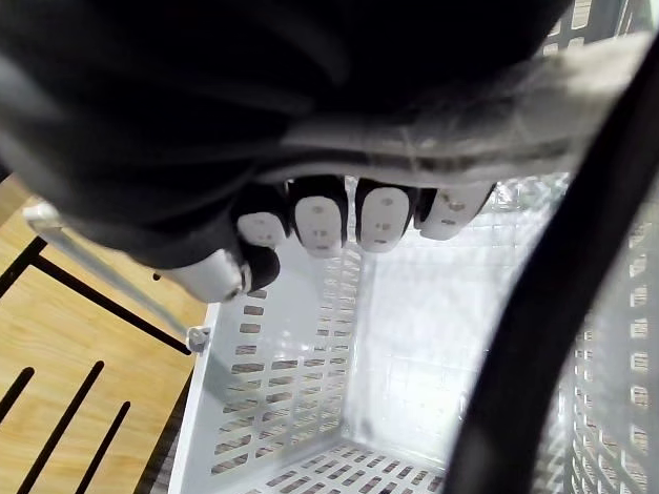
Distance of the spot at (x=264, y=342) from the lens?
265 mm
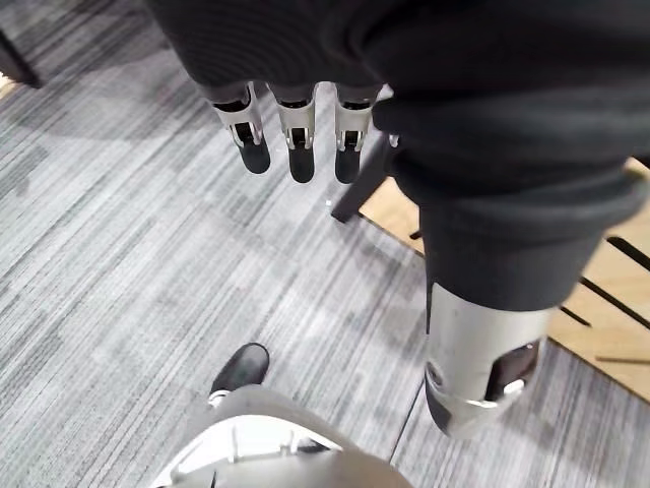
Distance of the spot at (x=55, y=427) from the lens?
514 mm
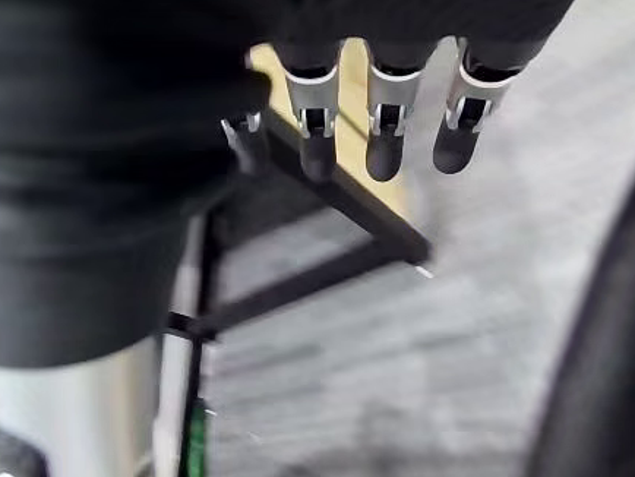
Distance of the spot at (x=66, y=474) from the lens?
122 mm
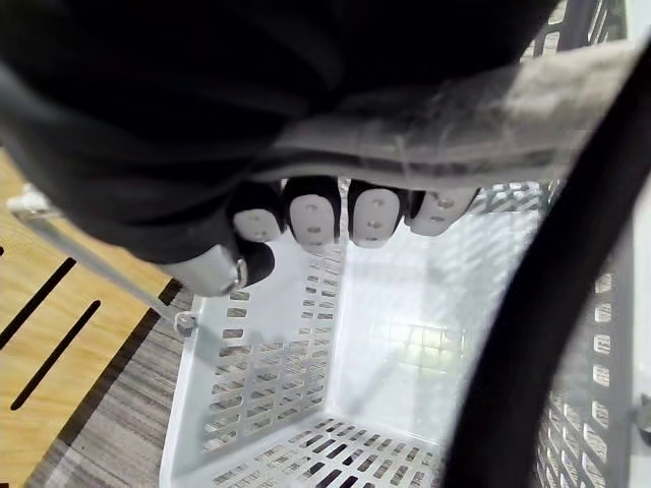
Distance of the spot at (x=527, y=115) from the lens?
54 mm
